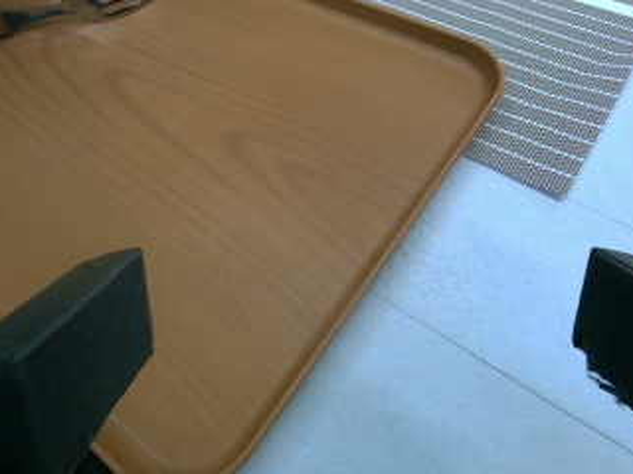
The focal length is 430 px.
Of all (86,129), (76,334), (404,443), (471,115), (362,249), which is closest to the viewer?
(76,334)

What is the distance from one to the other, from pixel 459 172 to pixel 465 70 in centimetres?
7.0

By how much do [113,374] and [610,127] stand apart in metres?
0.25

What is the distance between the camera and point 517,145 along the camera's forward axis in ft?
0.72

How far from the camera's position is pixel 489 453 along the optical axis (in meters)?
0.15

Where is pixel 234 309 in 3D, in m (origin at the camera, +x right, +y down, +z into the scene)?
(-0.035, 0.031, 0.185)

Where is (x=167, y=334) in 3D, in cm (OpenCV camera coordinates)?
(-6.3, 4.1, 18.2)

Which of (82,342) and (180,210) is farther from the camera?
(180,210)

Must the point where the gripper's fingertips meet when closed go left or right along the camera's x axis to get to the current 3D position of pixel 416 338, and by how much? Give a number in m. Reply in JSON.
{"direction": "right", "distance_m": 0.031}

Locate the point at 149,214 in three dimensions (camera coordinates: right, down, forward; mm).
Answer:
(-83, -11, 213)

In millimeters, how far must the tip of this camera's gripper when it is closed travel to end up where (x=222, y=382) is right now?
91

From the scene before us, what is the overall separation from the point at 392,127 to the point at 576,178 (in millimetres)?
94

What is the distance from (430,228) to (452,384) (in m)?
0.07

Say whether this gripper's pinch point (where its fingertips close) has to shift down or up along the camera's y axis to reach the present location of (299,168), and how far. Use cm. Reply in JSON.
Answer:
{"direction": "up", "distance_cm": 4.1}

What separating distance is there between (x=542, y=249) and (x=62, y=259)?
223mm

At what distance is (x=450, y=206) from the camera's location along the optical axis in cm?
20.5

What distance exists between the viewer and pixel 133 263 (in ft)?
0.27

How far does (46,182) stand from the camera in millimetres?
230

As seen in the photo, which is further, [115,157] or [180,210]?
[115,157]

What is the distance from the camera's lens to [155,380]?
0.17m

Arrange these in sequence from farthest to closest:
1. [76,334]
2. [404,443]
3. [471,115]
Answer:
[471,115] > [404,443] > [76,334]

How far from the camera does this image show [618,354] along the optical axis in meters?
0.08

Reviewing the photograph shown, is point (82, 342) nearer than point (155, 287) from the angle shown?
Yes

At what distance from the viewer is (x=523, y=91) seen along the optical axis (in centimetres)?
23.6

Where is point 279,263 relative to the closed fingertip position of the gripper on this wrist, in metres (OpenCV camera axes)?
(-0.027, 0.006, 0.082)

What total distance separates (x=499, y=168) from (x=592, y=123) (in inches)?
2.36

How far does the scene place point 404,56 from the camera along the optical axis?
252 mm
